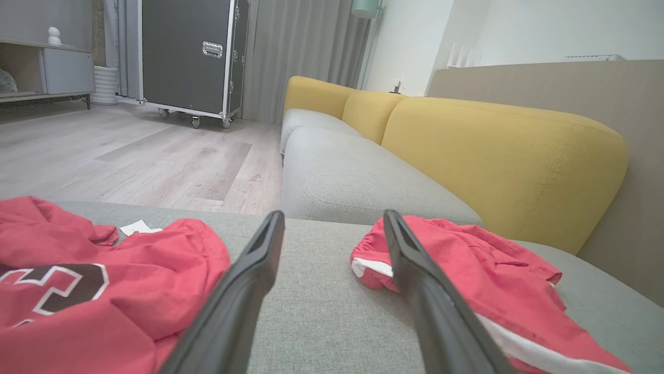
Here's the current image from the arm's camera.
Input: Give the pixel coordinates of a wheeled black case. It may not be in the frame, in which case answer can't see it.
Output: <191, 52>
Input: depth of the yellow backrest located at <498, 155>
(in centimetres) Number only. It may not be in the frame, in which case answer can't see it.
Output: 79
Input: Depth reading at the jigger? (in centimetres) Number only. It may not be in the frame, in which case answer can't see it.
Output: can't see it
